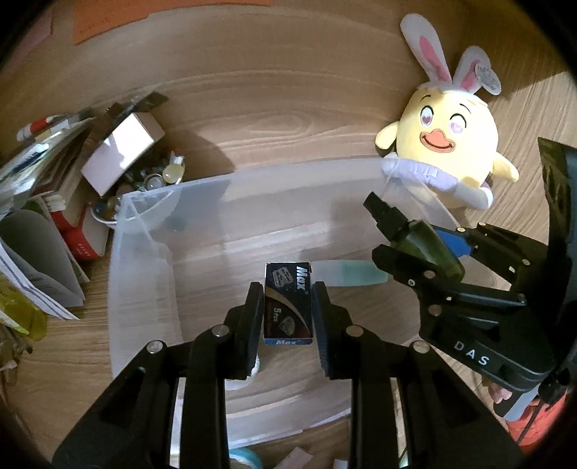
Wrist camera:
Compare the depth of pixel (312, 420) and pixel (286, 49). Which is farther? Reply in plain English. Farther: pixel (286, 49)
Compare the depth of pixel (196, 293) and pixel (357, 96). Which is farther? Reply in plain English. Farther: pixel (357, 96)
Compare the depth of pixel (128, 224) and pixel (118, 180). Which is farther? Reply in plain English. Farther: pixel (118, 180)
How far off is pixel (142, 246) from whoever took this picture? Reply in plain English. Roughly 13.9 cm.
